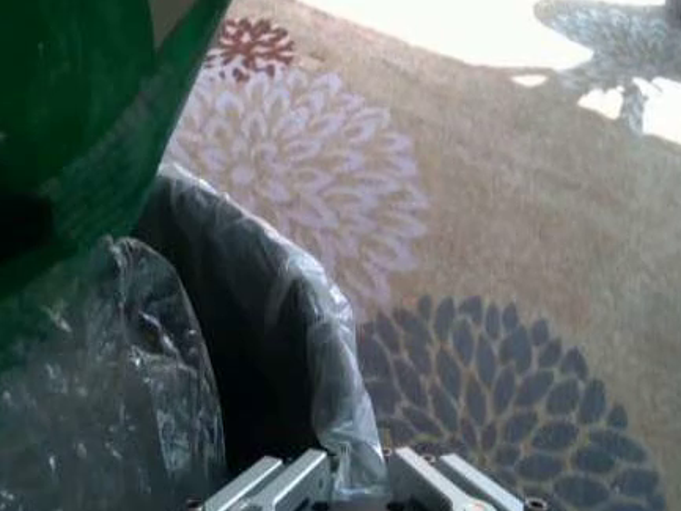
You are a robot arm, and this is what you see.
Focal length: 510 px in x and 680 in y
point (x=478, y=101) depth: 97.7 centimetres
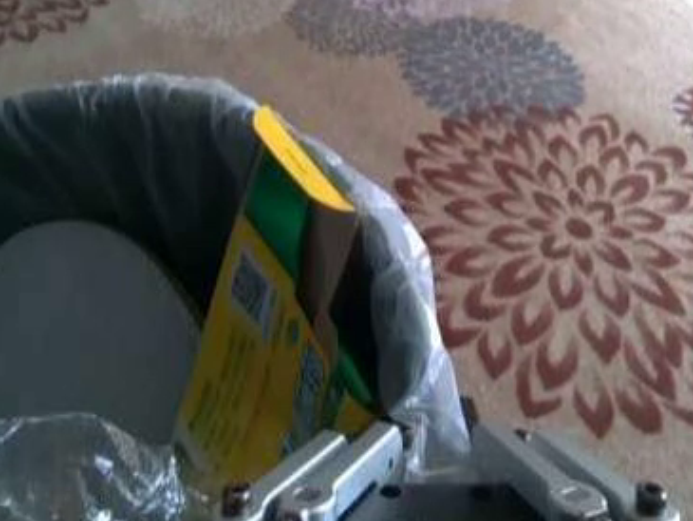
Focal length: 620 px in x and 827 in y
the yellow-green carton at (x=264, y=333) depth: 19.7 centimetres
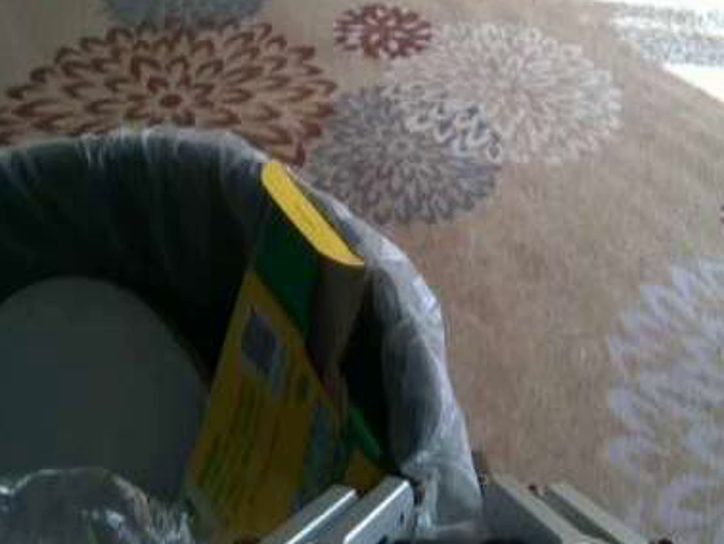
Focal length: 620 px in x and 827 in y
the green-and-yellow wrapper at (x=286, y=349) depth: 19.9 centimetres
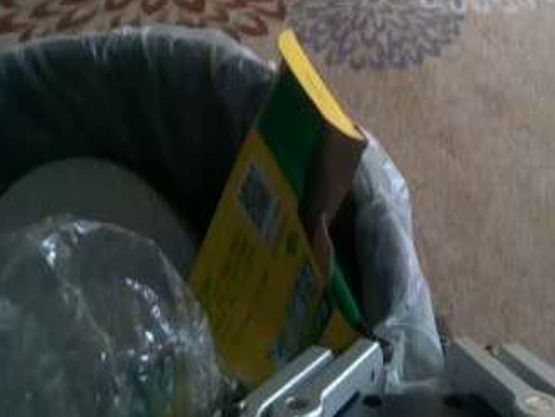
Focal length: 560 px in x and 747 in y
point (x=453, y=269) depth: 62.0 centimetres
